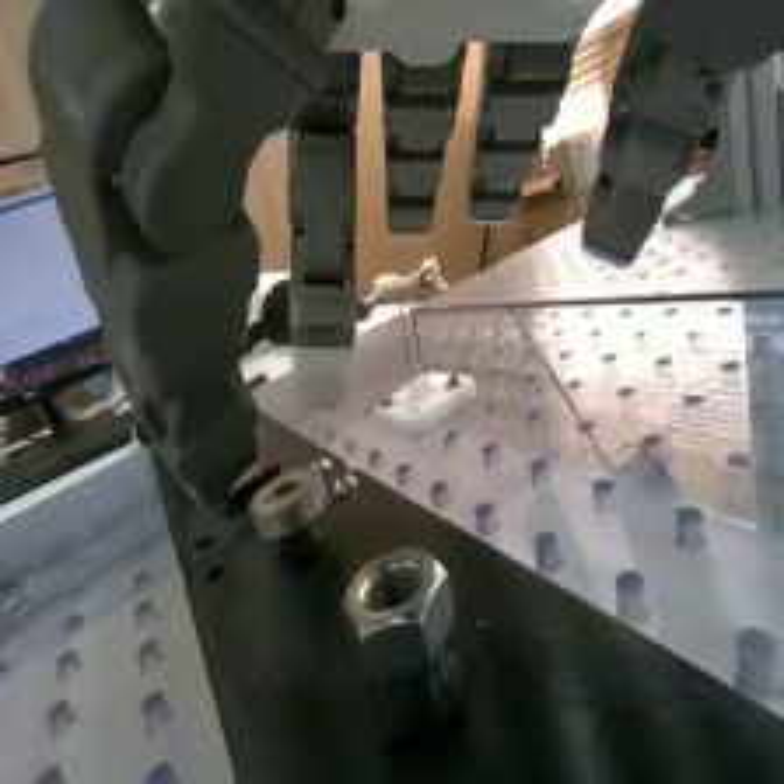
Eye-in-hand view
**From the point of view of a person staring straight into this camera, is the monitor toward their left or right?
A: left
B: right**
B

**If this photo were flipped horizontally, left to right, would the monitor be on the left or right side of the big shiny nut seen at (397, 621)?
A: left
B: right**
B

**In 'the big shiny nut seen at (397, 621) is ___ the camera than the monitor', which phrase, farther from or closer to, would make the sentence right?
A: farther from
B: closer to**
B

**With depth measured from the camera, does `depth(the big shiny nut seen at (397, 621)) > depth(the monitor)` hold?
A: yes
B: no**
B

